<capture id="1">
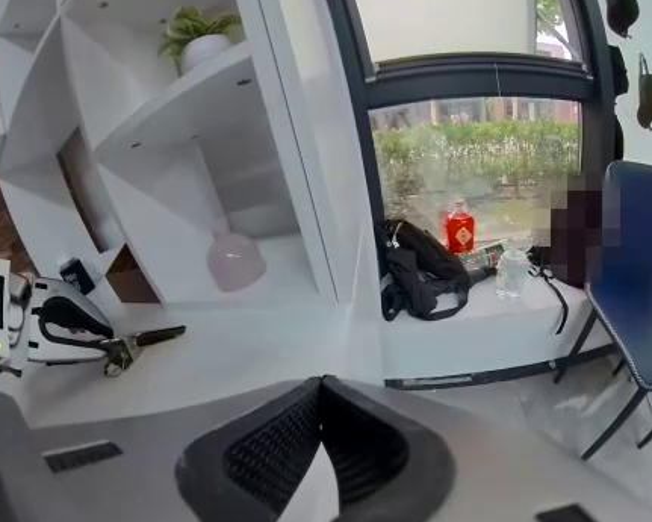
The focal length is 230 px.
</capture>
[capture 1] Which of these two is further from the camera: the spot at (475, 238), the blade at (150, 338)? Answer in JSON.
{"answer": "spot at (475, 238)"}
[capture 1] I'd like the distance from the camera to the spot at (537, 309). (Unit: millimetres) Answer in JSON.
{"answer_mm": 534}
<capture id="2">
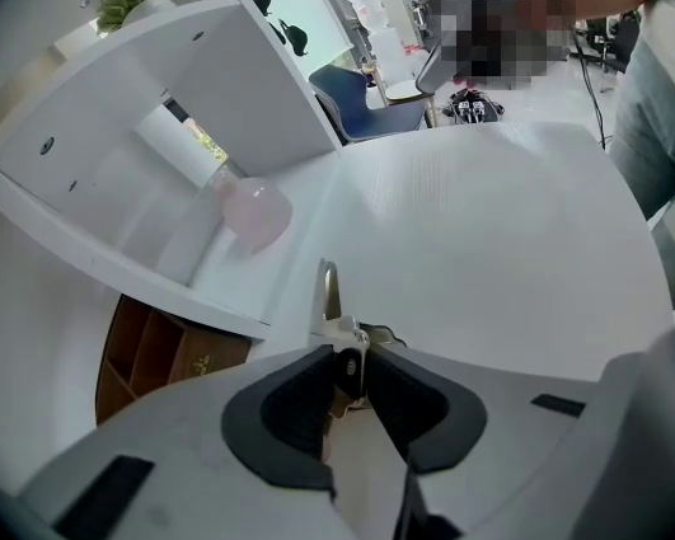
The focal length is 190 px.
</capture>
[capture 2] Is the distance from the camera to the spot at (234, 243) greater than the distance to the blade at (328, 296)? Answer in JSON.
{"answer": true}
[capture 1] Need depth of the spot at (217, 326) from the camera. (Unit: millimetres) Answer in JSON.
{"answer_mm": 250}
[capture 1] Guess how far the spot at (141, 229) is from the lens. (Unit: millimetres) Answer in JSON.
{"answer_mm": 276}
